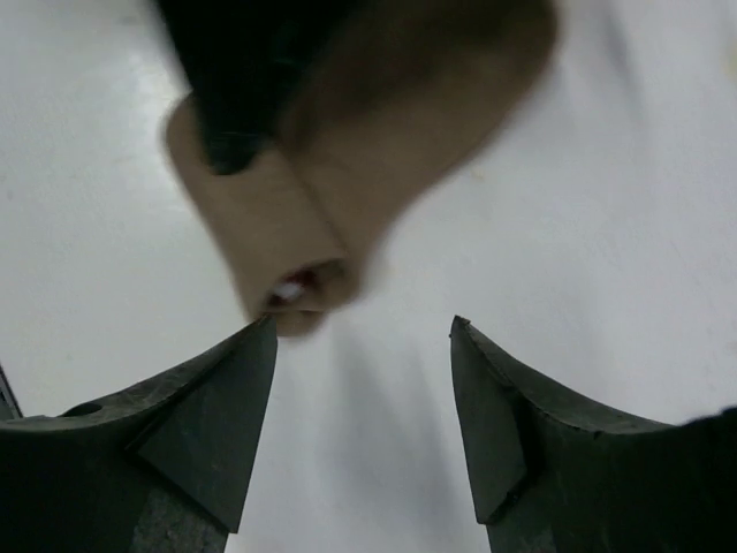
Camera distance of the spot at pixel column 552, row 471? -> Estimated at 62 mm.
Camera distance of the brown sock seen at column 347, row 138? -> Estimated at 205 mm.
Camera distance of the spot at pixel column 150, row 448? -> Estimated at 70 mm.
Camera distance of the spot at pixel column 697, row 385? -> Estimated at 226 mm.
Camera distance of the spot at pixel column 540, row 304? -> Estimated at 218 mm.
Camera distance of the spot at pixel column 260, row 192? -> Estimated at 183 mm.
